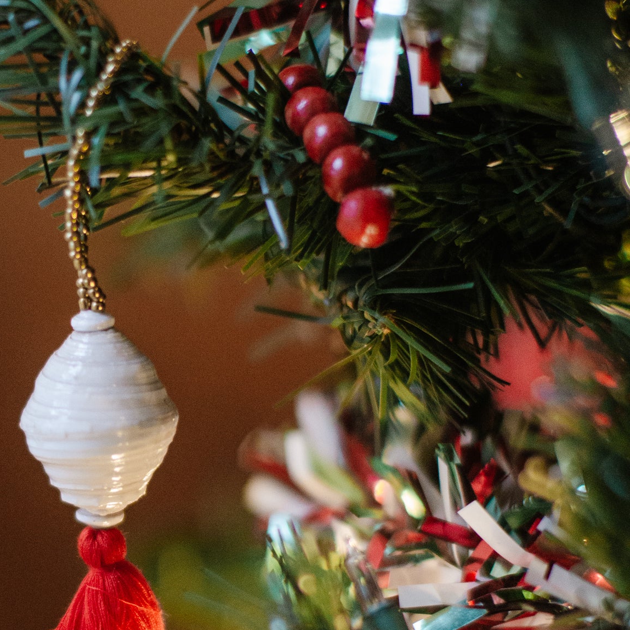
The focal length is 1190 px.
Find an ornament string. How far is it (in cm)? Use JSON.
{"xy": [79, 187], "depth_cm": 21.5}
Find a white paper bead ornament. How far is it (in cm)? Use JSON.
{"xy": [98, 421], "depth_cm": 22.2}
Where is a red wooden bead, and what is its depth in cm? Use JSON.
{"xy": [365, 217], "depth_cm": 19.1}
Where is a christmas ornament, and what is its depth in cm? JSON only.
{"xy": [97, 477], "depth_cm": 22.8}
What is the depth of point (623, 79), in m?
0.179
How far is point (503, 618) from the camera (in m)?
0.232
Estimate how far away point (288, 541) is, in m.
0.275
